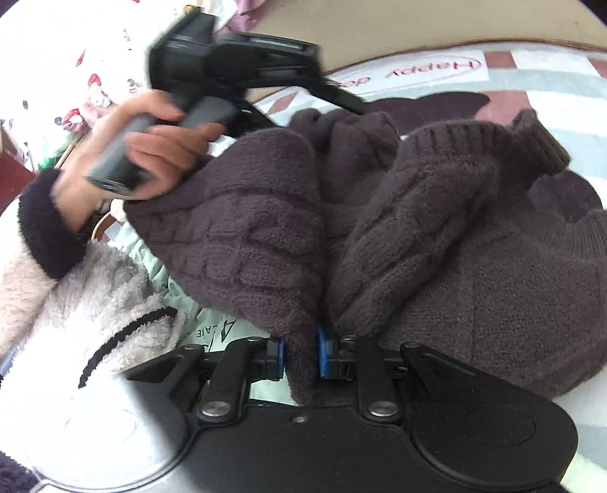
Checking: how far is the spot at (411, 222) from my camera right now?
1. 0.49 metres 2. 0.07 metres 3. 0.26 metres 4. 0.13 metres
Answer:
4. 0.13 metres
From this vantage point, how far off is the spot at (253, 115)?
1. 0.43 metres 2. 0.21 metres
Answer:
2. 0.21 metres
What margin of depth does the spot at (95, 120) have over the spot at (277, 211)?
1. 0.37 metres 2. 0.62 metres 3. 0.22 metres
Answer:
2. 0.62 metres
